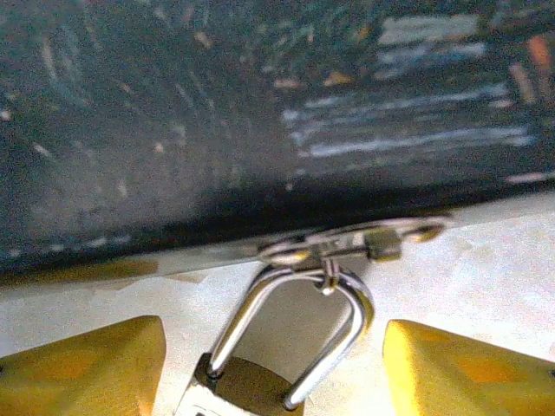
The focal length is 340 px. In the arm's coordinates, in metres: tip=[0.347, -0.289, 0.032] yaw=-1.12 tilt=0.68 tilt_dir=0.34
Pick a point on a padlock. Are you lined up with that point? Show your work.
Padlock: at (247, 390)
Going straight down, the gripper lands at: (269, 327)
Offset right in the picture ≈ -0.007 m
Offset up in the picture ≈ -0.017 m
Picture right, in the arm's axes = (cos(yaw), sin(yaw)) = (cos(-1.12), sin(-1.12)) = (0.436, -0.900)
Picture up, in the arm's axes = (-sin(yaw), cos(yaw)) = (0.900, 0.436)
Move = offset right * picture right + offset up * picture up = -0.007 * (0.436, -0.900) + (-0.017) * (0.900, 0.436) = (-0.018, -0.001) m
Target = tip + move = (0.347, -0.289) + (-0.018, -0.001) = (0.329, -0.290) m
Length of the move = sqrt((-0.018)^2 + (-0.001)^2) = 0.018 m
Lined up (within 0.02 m)? 0.018 < 0.02, so yes
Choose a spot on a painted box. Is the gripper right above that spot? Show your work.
Painted box: at (260, 130)
Going straight down, the gripper lands at: (269, 327)
Offset right in the picture ≈ -0.007 m
Offset up in the picture ≈ 0.028 m
Picture right, in the arm's axes = (cos(yaw), sin(yaw)) = (cos(-1.12), sin(-1.12)) = (0.436, -0.900)
Picture up, in the arm's axes = (-sin(yaw), cos(yaw)) = (0.900, 0.436)
Move = offset right * picture right + offset up * picture up = -0.007 * (0.436, -0.900) + 0.028 * (0.900, 0.436) = (0.022, 0.019) m
Target = tip + move = (0.347, -0.289) + (0.022, 0.019) = (0.369, -0.270) m
Length of the move = sqrt(0.022^2 + 0.019^2) = 0.029 m
Lined up (within 0.02 m)? 0.029 >= 0.02, so no
